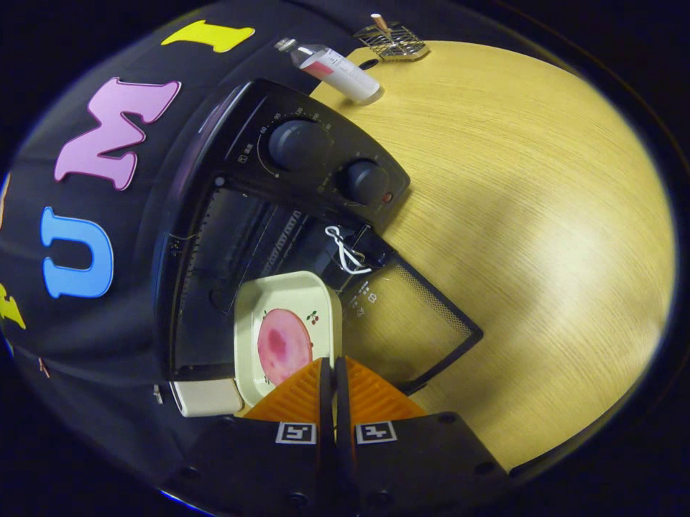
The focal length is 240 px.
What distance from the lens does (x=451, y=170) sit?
21.0 centimetres

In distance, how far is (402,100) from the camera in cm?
25.6

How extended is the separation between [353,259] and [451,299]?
99mm

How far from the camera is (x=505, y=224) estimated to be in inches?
6.72

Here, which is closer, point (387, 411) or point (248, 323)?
point (387, 411)

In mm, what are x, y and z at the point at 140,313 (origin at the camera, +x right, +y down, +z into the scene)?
(-710, 212, 568)

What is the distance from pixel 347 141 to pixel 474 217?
0.444 feet

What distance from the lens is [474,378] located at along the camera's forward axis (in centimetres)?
16.3

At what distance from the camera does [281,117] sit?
10.4 centimetres

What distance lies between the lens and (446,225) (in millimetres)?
210

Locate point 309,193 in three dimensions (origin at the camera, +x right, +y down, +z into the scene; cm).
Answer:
(-2.3, -5.0, 15.2)

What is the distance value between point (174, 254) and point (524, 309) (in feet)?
0.866

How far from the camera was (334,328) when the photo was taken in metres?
0.145

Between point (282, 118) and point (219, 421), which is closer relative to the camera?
point (219, 421)

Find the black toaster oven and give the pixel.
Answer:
[267, 216]

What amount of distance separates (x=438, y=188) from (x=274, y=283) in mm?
191

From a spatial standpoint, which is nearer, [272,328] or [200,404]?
[272,328]

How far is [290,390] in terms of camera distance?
3.85 inches
